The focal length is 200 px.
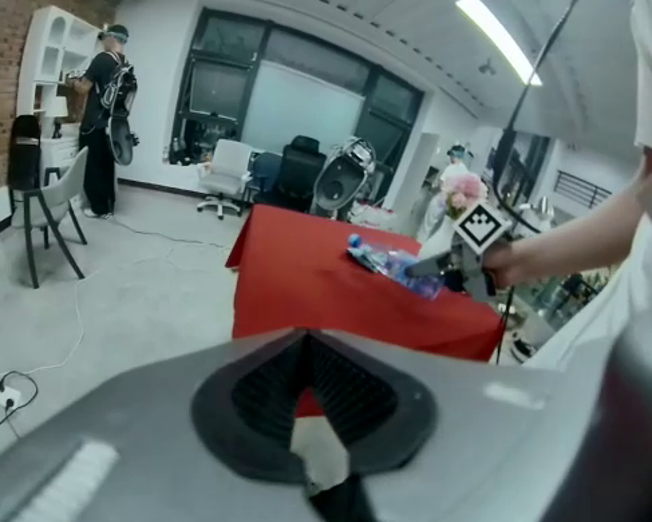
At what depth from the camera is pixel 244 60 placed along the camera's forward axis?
5.775 feet

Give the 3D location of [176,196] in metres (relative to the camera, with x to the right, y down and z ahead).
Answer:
(-1.984, -0.818, 2.169)

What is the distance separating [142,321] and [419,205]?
3.634 m

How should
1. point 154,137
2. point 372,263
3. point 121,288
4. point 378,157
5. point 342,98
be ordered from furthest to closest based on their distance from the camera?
point 378,157, point 342,98, point 154,137, point 121,288, point 372,263

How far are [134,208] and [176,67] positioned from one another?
1.779 m

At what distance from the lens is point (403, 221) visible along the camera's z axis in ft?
10.797

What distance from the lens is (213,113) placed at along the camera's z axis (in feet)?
6.872

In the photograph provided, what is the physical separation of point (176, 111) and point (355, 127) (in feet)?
8.729

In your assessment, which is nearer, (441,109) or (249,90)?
(249,90)

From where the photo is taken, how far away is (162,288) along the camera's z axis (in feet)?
3.590

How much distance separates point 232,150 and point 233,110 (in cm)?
72.9

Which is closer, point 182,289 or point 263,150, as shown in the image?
point 182,289

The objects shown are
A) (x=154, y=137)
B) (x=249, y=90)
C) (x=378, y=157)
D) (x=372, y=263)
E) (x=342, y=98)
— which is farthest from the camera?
(x=378, y=157)

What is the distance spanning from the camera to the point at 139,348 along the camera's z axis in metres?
0.756

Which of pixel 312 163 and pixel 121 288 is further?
pixel 312 163

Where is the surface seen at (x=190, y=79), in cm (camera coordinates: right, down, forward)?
(-178.7, -239.8, 169.8)

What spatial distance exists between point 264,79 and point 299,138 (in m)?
1.224

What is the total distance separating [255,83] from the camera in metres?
2.009

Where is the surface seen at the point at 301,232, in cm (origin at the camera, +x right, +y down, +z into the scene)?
(-7.6, -9.2, 63.8)

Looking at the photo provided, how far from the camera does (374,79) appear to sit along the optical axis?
7.827ft

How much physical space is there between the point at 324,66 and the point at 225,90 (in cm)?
147.7

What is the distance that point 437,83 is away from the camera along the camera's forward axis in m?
2.287

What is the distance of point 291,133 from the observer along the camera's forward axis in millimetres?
2541
